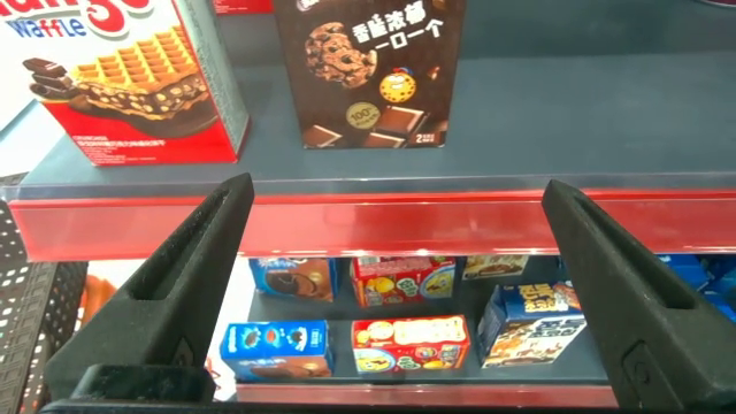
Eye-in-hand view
Can you estimate how far the cookie box at (409, 344) is from the waffle box at (119, 61), in centimetres? No need to be exact. Return JSON.

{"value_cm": 42}

How long is it, the cookie box at (409, 344), in centimetres? No need to be exact. Return JSON.

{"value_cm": 15}

Say the depth of the waffle box at (119, 61). In centimetres, please. No need to be exact. Return JSON.

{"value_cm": 18}

Can you tell how far the cookie box at (409, 344) is from the camera, in centimetres? No need to be exact. Return JSON.

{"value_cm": 48}

